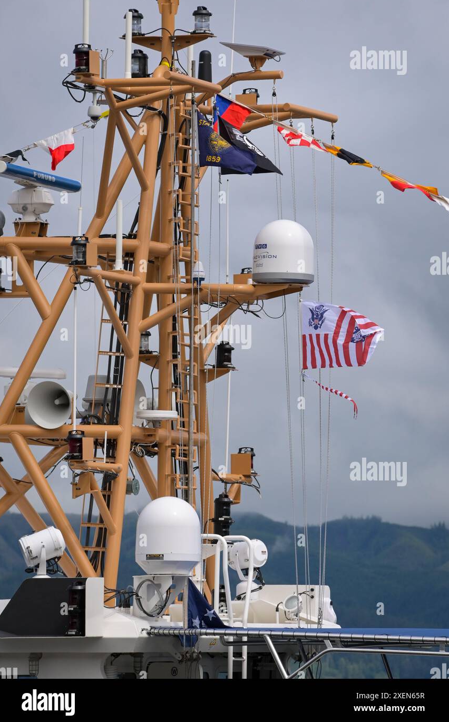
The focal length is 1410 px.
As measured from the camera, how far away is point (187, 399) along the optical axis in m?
28.8

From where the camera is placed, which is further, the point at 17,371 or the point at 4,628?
the point at 17,371

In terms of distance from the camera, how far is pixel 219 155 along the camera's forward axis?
27043 mm

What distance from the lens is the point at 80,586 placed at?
2194cm

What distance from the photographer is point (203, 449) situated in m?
29.6

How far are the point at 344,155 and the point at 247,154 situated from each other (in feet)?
8.57

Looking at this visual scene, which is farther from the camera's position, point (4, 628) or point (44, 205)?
point (44, 205)

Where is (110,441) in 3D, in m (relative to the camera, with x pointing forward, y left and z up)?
(26.89, 2.17, -1.54)

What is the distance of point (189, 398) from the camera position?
24.8 meters

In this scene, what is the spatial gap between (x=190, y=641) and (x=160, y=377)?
7.01m

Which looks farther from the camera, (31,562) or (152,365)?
(152,365)

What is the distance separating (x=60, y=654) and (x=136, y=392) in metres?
6.71

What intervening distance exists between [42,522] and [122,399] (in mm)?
3331

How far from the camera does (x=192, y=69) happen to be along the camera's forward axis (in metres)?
29.0

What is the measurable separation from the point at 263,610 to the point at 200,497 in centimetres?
275

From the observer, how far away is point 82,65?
25539 mm

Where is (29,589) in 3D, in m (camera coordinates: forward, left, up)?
(22.31, 3.10, -3.63)

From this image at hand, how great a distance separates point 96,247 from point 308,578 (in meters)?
7.15

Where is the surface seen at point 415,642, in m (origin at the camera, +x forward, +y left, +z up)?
(19.68, -2.67, -3.94)

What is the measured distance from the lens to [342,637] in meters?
20.1

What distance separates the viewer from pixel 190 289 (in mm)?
27436
